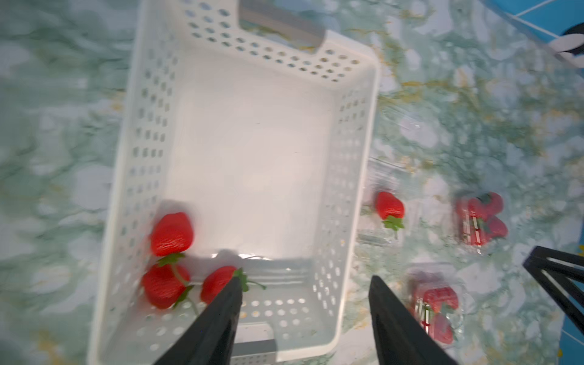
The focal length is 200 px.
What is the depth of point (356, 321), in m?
0.333
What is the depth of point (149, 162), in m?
0.197
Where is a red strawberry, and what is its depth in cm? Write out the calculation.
Location: (171, 237)
Opposite edges: (166, 215), (175, 253)
Size in the image = sqrt((175 - 166)^2 + (253 - 215)^2) = 39 px
Actual size ≈ 4.1 cm
Depth = focal length * actual size / size in the image = 200 * 4.1 / 39 = 21.0 cm
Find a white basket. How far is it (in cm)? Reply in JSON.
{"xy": [246, 136], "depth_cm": 26.2}
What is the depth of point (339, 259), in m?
0.232
